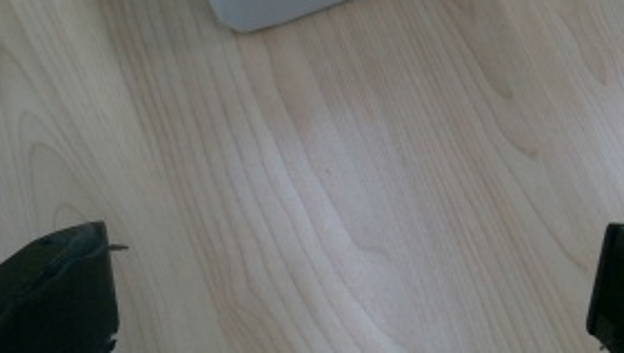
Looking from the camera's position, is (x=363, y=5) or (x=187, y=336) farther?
(x=363, y=5)

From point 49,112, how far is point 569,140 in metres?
0.26

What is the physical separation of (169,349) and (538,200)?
19.5cm

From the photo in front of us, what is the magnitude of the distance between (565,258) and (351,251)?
113 mm

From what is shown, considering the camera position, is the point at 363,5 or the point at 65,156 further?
the point at 363,5

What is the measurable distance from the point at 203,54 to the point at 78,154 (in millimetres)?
73

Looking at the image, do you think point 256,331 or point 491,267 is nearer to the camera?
point 256,331

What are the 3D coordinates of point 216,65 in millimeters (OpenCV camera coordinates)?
(-45, -52, 233)

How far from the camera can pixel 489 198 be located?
24.4 centimetres

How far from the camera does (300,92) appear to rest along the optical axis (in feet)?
0.78

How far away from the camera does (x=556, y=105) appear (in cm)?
26.0

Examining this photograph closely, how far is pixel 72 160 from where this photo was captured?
21.5 cm

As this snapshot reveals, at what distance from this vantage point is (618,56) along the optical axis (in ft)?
0.89

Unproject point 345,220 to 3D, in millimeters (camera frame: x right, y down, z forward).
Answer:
(16, 21, 230)

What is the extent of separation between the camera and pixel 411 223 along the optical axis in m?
0.23

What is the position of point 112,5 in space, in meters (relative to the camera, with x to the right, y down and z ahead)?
(-0.093, -0.079, 0.230)

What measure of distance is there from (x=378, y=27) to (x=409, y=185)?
3.22 inches

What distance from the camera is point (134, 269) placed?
21.1cm

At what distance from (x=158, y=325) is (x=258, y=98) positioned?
114 millimetres

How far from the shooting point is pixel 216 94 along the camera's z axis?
0.757 feet

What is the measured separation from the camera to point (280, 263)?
222 millimetres
